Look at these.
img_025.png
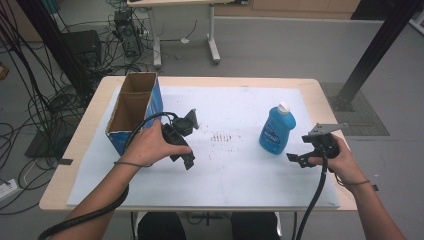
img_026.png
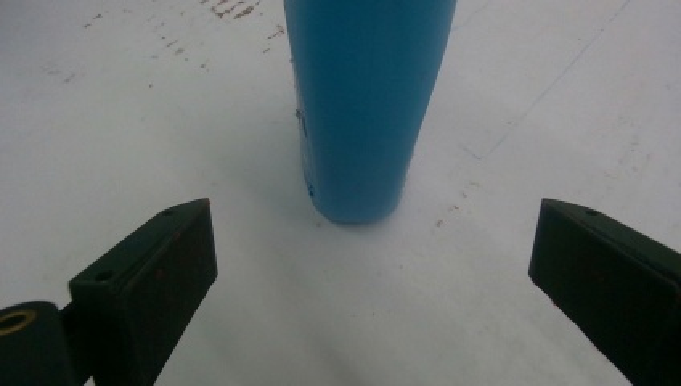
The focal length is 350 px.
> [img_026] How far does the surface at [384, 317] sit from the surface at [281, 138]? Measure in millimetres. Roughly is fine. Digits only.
111
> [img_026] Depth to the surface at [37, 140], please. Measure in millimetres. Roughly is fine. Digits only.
209
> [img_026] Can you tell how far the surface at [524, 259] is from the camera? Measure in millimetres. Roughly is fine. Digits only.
162
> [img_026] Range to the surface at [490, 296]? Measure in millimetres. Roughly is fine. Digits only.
155
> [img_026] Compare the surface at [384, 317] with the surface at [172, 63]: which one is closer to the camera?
surface at [384, 317]
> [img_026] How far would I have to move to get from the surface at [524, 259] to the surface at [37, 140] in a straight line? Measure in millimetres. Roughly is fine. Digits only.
280
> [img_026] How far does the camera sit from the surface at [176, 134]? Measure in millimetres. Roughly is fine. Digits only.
205
